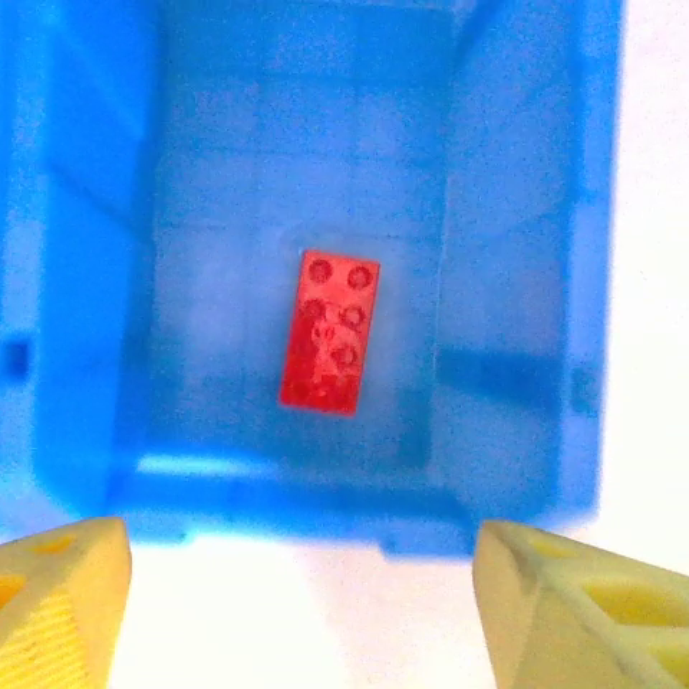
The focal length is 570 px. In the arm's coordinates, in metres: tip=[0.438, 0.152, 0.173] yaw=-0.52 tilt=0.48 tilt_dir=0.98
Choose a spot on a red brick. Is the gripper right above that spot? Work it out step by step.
Red brick: pixel (330, 329)
Where the gripper would land: (288, 424)
Offset right in the image: about 0.016 m
Offset up in the image: about 0.040 m
Image right, in the arm's axes = (cos(yaw), sin(yaw)) = (cos(-0.52), sin(-0.52)) = (0.868, -0.497)
Image up, in the arm's axes = (-sin(yaw), cos(yaw)) = (0.497, 0.868)
Move = offset right * image right + offset up * image up = 0.016 * (0.868, -0.497) + 0.040 * (0.497, 0.868) = (0.034, 0.027) m
Goal = tip + move = (0.438, 0.152) + (0.034, 0.027) = (0.472, 0.179) m
Length of the move = sqrt(0.034^2 + 0.027^2) = 0.043 m
Lined up (within 0.02 m)? 0.043 >= 0.02, so no
